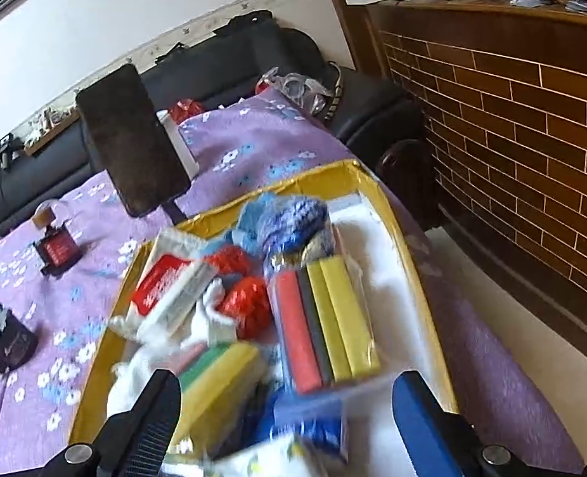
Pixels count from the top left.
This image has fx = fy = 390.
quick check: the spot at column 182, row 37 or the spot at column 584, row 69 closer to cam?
spot at column 584, row 69
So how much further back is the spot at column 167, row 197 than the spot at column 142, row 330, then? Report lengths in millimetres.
155
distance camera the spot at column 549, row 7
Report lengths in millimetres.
515
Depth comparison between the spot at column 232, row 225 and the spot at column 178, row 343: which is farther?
spot at column 232, row 225
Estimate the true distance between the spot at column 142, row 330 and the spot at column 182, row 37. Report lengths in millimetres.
1746
